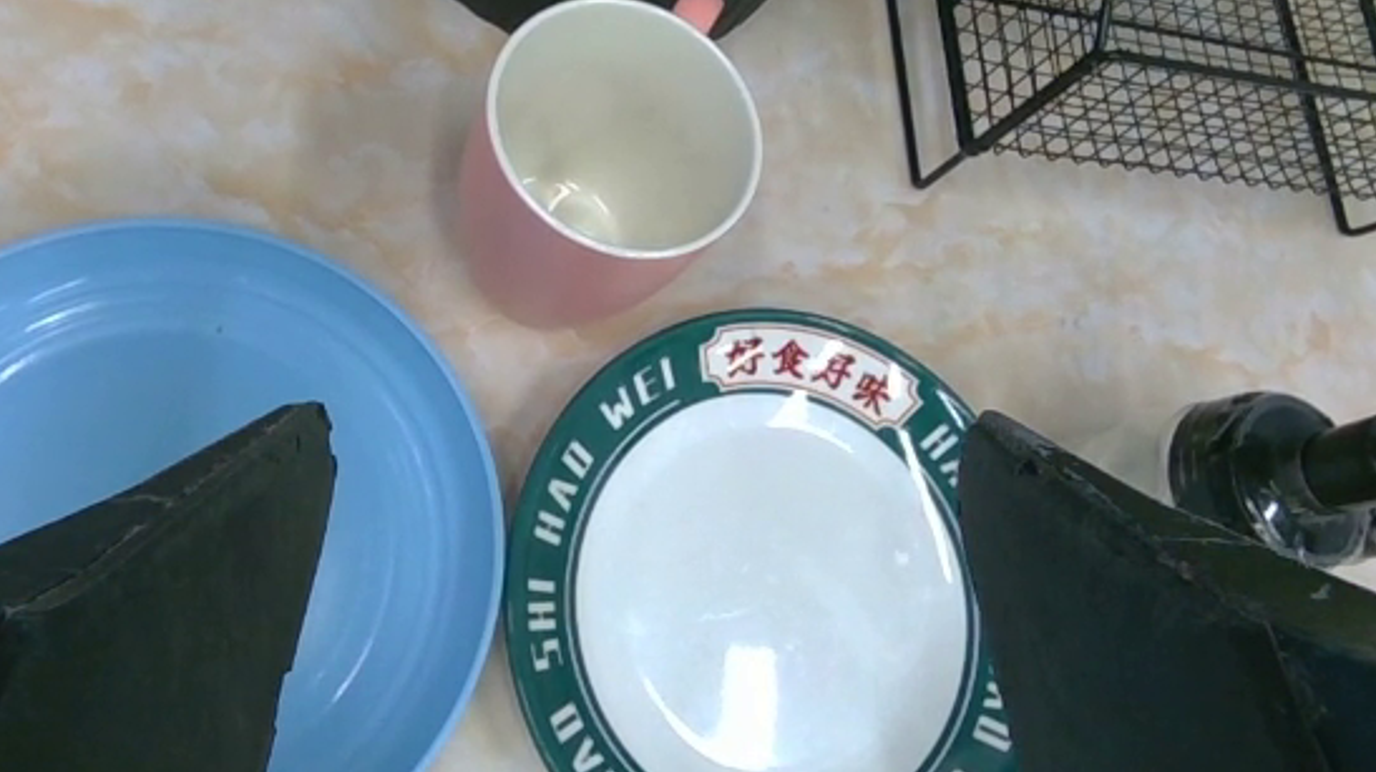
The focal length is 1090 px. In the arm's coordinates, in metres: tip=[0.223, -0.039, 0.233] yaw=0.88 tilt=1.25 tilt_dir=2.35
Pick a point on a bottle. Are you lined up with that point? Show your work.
Bottle: pixel (1339, 494)
Going straight down, the gripper lands at: (435, 594)
Gap right in the picture: about 0.240 m
Gap up in the picture: about 0.023 m
Picture right, in the arm's axes = (cos(yaw), sin(yaw)) = (cos(0.88), sin(0.88)) = (0.637, 0.771)
Picture up, in the arm's axes = (-sin(yaw), cos(yaw)) = (-0.771, 0.637)
Move = gap right * picture right + gap up * picture up = 0.240 * (0.637, 0.771) + 0.023 * (-0.771, 0.637) = (0.135, 0.200) m
Goal = tip + move = (0.223, -0.039) + (0.135, 0.200) = (0.358, 0.161) m
Distance to move = sqrt(0.135^2 + 0.200^2) = 0.241 m
Lined up (within 0.02 m)? 0.241 >= 0.02, so no
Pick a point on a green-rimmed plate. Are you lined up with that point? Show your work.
Green-rimmed plate: pixel (753, 677)
Going straight down, the gripper lands at: (435, 594)
Gap right in the picture: about 0.109 m
Gap up in the picture: about -0.022 m
Picture right, in the arm's axes = (cos(yaw), sin(yaw)) = (cos(0.88), sin(0.88)) = (0.637, 0.771)
Picture up, in the arm's axes = (-sin(yaw), cos(yaw)) = (-0.771, 0.637)
Move = gap right * picture right + gap up * picture up = 0.109 * (0.637, 0.771) + (-0.022) * (-0.771, 0.637) = (0.086, 0.070) m
Goal = tip + move = (0.223, -0.039) + (0.086, 0.070) = (0.309, 0.031) m
Distance to move = sqrt(0.086^2 + 0.070^2) = 0.111 m
Lined up (within 0.02 m)? 0.111 >= 0.02, so no
